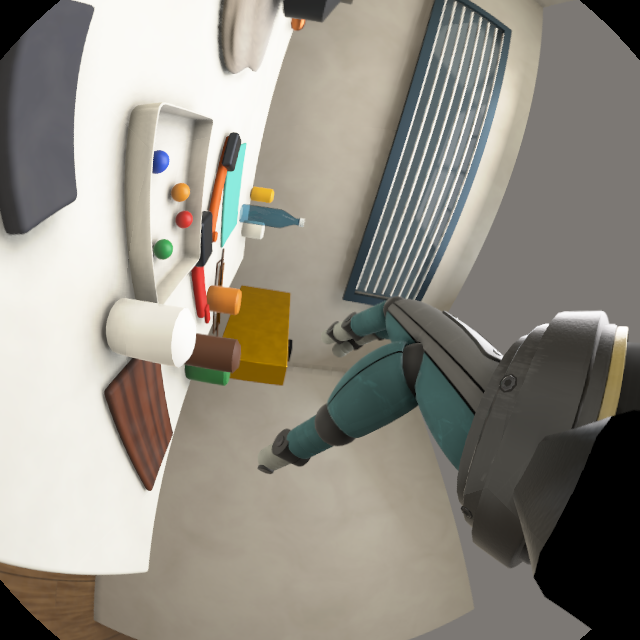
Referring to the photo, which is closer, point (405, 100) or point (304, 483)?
point (405, 100)

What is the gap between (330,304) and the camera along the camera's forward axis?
5.790 feet

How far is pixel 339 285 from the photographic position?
1675 mm

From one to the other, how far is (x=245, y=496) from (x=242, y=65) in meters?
1.770

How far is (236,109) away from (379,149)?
1.058 meters

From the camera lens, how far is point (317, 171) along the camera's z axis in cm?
121.4

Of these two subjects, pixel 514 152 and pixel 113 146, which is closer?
pixel 113 146

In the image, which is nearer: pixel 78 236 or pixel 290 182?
pixel 78 236

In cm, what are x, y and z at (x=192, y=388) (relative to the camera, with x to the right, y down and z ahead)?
(-97.0, 52.1, 167.0)

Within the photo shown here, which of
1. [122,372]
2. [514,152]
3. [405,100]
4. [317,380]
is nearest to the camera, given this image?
[122,372]

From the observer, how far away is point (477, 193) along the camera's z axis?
1287 mm

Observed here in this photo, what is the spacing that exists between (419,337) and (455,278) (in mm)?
1926

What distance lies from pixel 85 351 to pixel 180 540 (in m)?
1.468

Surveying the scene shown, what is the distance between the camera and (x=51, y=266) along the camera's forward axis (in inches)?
3.74

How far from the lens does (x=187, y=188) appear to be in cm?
25.2

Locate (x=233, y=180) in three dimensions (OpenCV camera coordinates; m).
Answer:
(-0.215, -0.347, 0.525)

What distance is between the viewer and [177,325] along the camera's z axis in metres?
0.190

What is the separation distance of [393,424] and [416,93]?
7.560ft

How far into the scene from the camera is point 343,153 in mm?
1156

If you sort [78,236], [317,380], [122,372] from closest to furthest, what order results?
1. [78,236]
2. [122,372]
3. [317,380]

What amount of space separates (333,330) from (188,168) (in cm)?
31.2

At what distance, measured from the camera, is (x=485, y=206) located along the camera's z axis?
1.340m

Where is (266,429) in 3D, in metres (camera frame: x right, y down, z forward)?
(-0.372, 0.762, 1.586)
